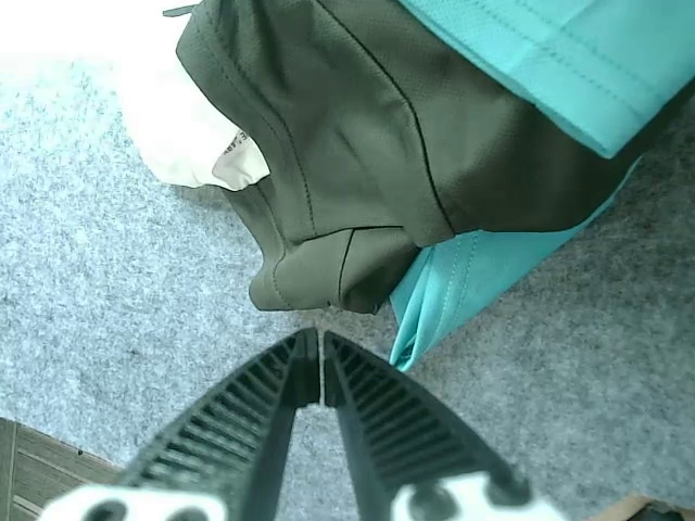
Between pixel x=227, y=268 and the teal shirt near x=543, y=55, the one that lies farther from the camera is pixel x=227, y=268.
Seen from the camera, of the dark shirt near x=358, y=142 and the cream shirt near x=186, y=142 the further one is the cream shirt.
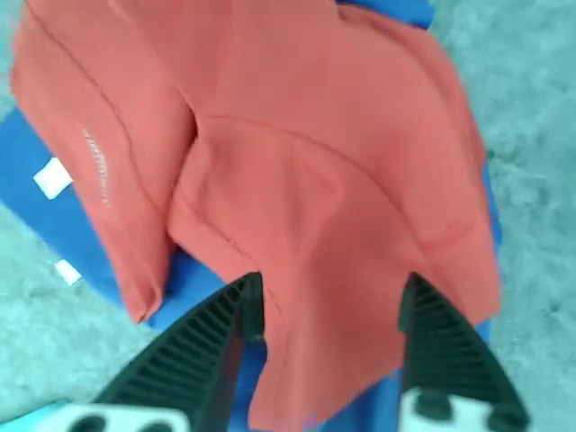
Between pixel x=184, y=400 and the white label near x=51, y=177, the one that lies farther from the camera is the white label near x=51, y=177.
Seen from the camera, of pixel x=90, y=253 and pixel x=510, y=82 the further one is pixel x=90, y=253.
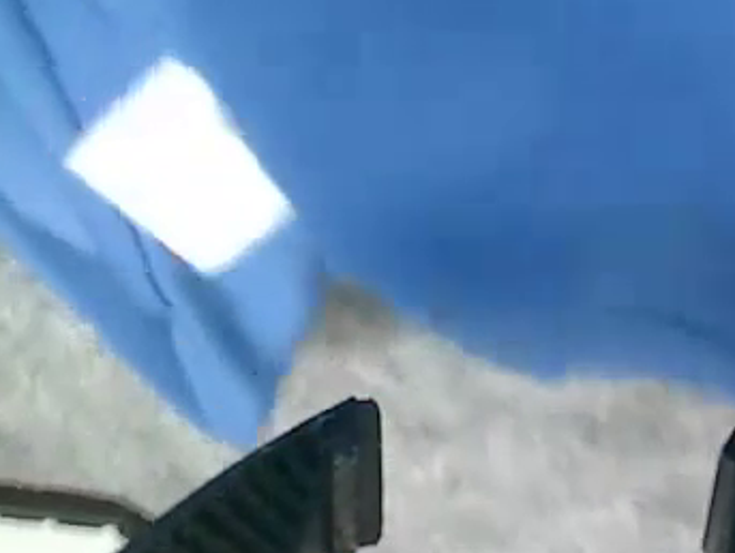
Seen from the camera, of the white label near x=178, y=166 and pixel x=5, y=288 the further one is pixel x=5, y=288.
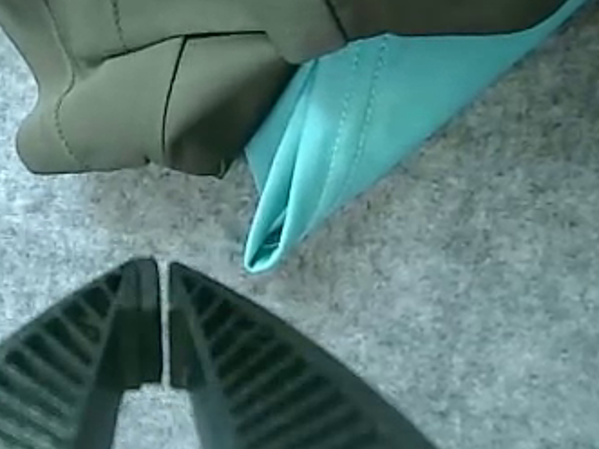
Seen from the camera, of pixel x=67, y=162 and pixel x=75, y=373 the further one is pixel x=67, y=162.
